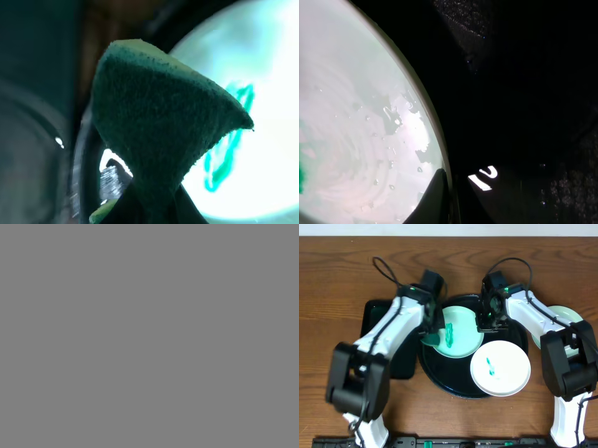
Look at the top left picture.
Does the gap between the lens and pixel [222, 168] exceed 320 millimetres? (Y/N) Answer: N
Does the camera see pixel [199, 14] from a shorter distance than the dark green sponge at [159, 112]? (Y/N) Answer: N
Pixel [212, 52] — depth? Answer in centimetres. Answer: 12.8 centimetres from the camera.
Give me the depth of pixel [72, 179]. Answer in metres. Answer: Approximately 0.153 metres.
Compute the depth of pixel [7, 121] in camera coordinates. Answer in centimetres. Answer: Roughly 13.9 centimetres from the viewpoint.
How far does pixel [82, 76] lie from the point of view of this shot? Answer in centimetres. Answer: I'd estimate 13.0 centimetres.
